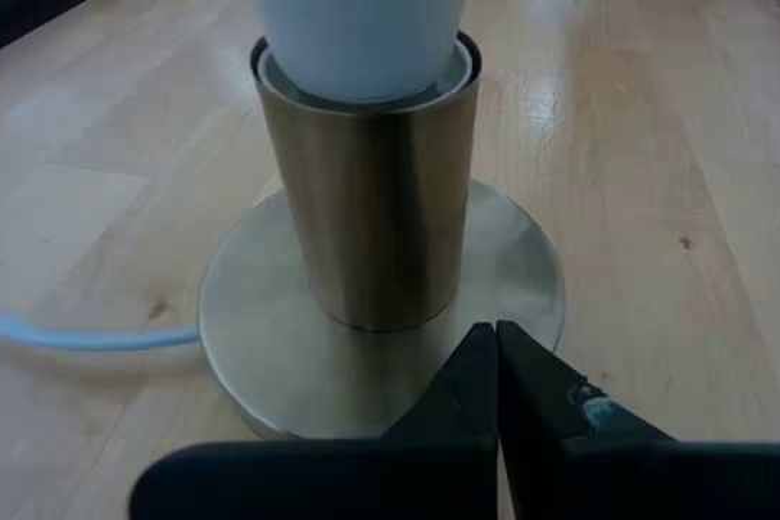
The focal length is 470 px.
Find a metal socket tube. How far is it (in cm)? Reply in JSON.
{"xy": [373, 159], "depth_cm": 8.2}
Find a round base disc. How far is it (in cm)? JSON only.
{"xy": [325, 380], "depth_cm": 11.6}
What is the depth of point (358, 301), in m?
0.116
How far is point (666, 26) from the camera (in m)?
0.296
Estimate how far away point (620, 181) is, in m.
0.190
